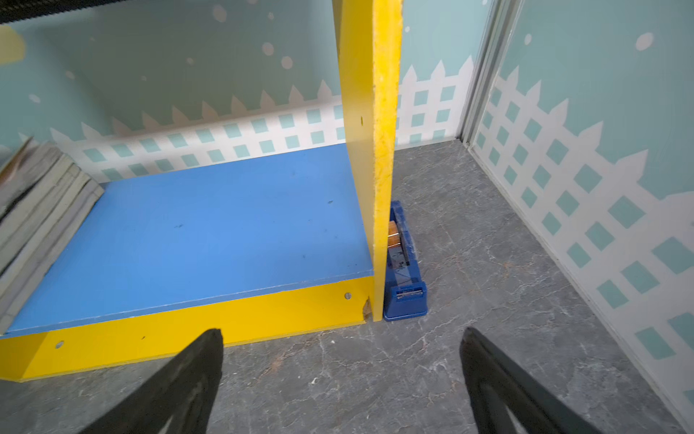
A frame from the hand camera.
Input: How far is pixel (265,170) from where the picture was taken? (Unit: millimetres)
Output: Maybe 352 mm.
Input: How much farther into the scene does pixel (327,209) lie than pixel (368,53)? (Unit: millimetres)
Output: Around 180 mm deeper.
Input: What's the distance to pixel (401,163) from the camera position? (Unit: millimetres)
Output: Pixel (401,163) sits about 553 mm away.
